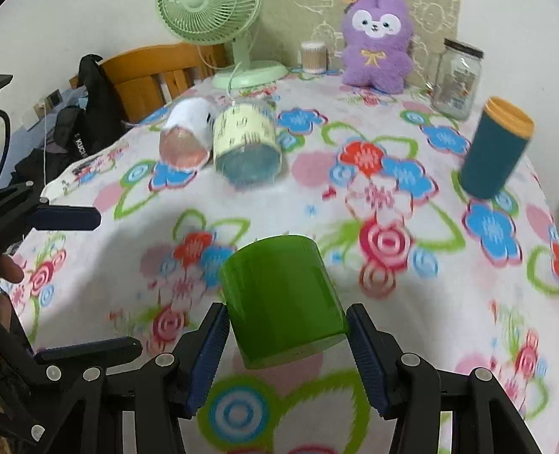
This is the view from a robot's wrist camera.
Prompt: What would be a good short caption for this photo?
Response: Gripper above a flowered tablecloth

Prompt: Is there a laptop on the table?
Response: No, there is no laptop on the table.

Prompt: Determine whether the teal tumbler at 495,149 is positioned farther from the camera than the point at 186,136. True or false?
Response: False

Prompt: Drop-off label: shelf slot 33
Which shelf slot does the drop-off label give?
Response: The label gives shelf slot 33.

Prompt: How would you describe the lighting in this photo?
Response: Bright and fairly even

